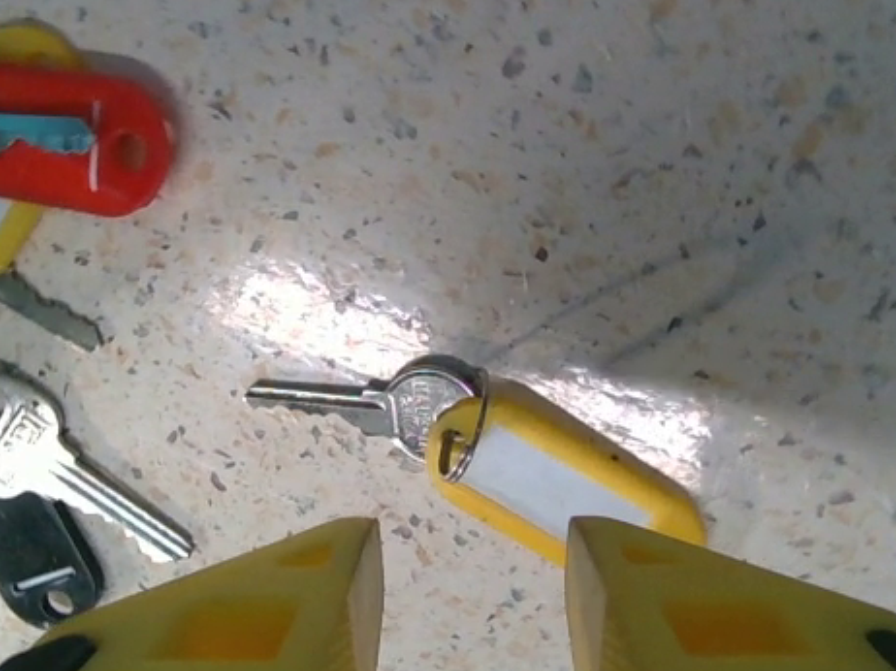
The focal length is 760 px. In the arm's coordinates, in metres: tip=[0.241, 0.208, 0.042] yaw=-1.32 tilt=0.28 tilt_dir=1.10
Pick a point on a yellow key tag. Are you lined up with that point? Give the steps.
Yellow key tag: pixel (522, 468)
Where the gripper would land: (509, 446)
Gap right in the picture: about 0.002 m
Gap up in the picture: about -0.004 m
Picture right, in the arm's axes = (cos(yaw), sin(yaw)) = (cos(-1.32), sin(-1.32)) = (0.248, -0.969)
Picture up, in the arm's axes = (-sin(yaw), cos(yaw)) = (0.969, 0.248)
Move = gap right * picture right + gap up * picture up = 0.002 * (0.248, -0.969) + (-0.004) * (0.969, 0.248) = (-0.003, -0.003) m
New position = tip + move = (0.241, 0.208) + (-0.003, -0.003) = (0.238, 0.205) m
Length of the move = sqrt((-0.003)^2 + (-0.003)^2) = 0.004 m
Lined up (within 0.02 m)? 0.004 < 0.02, so yes
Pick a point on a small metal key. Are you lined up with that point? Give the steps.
Small metal key: pixel (396, 410)
Where the gripper would land: (509, 446)
Gap right in the picture: about -0.020 m
Gap up in the picture: about 0.003 m
Picture right, in the arm's axes = (cos(yaw), sin(yaw)) = (cos(-1.32), sin(-1.32)) = (0.248, -0.969)
Picture up, in the arm's axes = (-sin(yaw), cos(yaw)) = (0.969, 0.248)
Move = gap right * picture right + gap up * picture up = -0.020 * (0.248, -0.969) + 0.003 * (0.969, 0.248) = (-0.002, 0.020) m
New position = tip + move = (0.241, 0.208) + (-0.002, 0.020) = (0.239, 0.228) m
Length of the move = sqrt((-0.002)^2 + 0.020^2) = 0.02010 m
Lined up (within 0.02 m)? 0.02010 >= 0.02, so no
